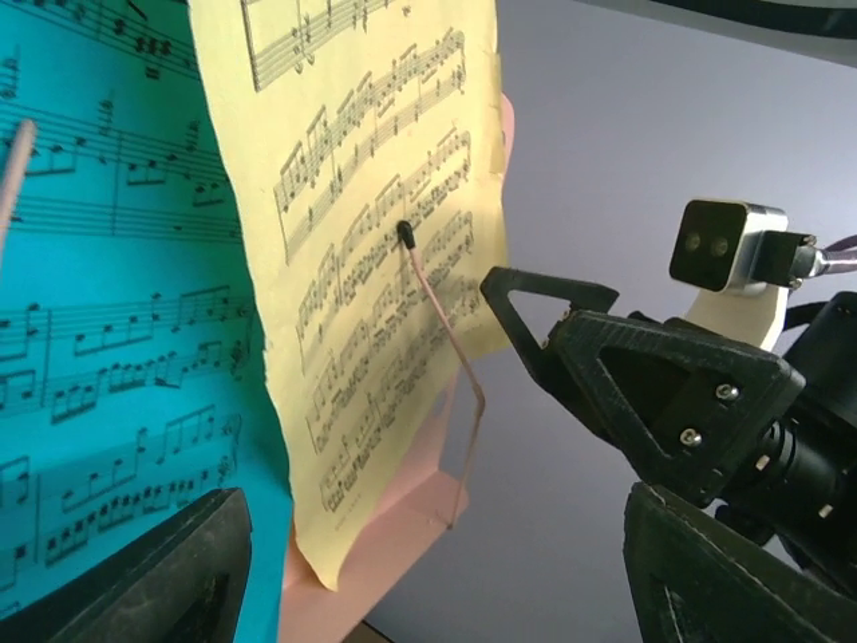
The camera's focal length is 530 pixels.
Operator: Splitting the image down the middle, would the right piece hold more or less of the blue page at pixel 135,405 than the left piece?
A) more
B) less
Robot: B
Operator: Which would survive longer if the image were gradually cropped from the left: the silver screw at pixel 688,438 or the blue page at pixel 135,405?
A) the blue page
B) the silver screw
Robot: B
Operator: Would the silver screw at pixel 688,438 mostly fit inside a crop of the image's right half?
A) yes
B) no
Robot: A
